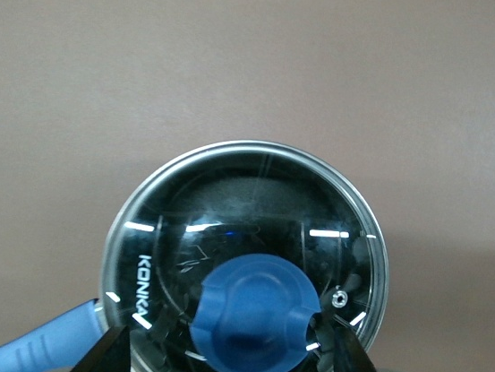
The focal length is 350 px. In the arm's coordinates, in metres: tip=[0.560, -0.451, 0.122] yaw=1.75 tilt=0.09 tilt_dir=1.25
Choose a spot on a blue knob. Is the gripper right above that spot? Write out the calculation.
Blue knob: pixel (257, 317)
Where the gripper would land: (233, 334)
Error right in the picture ≈ 0.011 m
Error up in the picture ≈ 0.010 m
Picture right, in the arm's axes = (cos(yaw), sin(yaw)) = (cos(1.75), sin(1.75)) = (-0.178, 0.984)
Picture up, in the arm's axes = (-sin(yaw), cos(yaw)) = (-0.984, -0.178)
Move = error right × picture right + error up × picture up = 0.011 × (-0.178, 0.984) + 0.010 × (-0.984, -0.178) = (-0.012, 0.009) m
Target = tip + move = (0.560, -0.451) + (-0.012, 0.009) = (0.548, -0.442) m
Length of the move = √((-0.012)² + 0.009²) = 0.015 m
Lined up (within 0.02 m)? 0.015 < 0.02, so yes
